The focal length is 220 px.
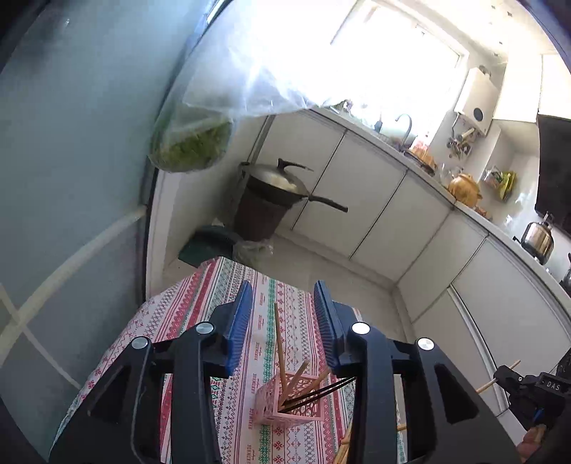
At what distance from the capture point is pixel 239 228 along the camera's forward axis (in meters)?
1.080

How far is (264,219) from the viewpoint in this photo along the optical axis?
101.6 cm

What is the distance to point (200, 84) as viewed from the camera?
154 millimetres

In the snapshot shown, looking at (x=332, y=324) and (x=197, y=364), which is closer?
(x=197, y=364)

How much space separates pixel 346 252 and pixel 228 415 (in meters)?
1.190

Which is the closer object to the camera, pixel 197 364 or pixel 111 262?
pixel 197 364

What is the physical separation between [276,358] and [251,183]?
2.334ft

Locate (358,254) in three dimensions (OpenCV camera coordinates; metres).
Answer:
(0.459, 0.132, 1.323)

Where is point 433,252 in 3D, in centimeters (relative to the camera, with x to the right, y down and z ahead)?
(90.5, 11.5, 112.1)

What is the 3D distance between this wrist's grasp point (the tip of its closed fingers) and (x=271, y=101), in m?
0.176

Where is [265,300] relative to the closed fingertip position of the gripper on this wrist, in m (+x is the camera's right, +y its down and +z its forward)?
(-0.048, 0.128, 0.384)

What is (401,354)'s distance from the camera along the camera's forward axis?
0.218 ft

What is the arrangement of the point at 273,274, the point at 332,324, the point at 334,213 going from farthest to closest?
the point at 334,213 → the point at 273,274 → the point at 332,324

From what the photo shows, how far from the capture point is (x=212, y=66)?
150 mm

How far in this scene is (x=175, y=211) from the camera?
0.633 meters

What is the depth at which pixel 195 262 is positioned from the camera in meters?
0.863

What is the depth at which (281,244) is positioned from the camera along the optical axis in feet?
4.234

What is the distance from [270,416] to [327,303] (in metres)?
0.246

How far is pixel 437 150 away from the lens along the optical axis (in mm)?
1407

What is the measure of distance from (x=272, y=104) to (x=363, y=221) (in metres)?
1.135

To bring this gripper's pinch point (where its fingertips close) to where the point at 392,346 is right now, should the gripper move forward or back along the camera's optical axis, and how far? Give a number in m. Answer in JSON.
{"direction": "back", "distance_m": 0.060}

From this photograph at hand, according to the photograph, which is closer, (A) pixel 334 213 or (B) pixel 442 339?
(B) pixel 442 339

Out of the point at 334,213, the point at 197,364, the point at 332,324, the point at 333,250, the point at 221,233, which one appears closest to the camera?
the point at 197,364

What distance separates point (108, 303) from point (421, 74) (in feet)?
7.379

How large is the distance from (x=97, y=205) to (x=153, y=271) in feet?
0.807

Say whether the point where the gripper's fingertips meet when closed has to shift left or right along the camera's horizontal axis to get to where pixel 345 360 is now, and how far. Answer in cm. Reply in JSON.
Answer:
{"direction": "right", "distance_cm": 2.2}

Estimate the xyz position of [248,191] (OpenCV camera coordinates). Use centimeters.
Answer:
(-16.1, -18.4, 95.8)
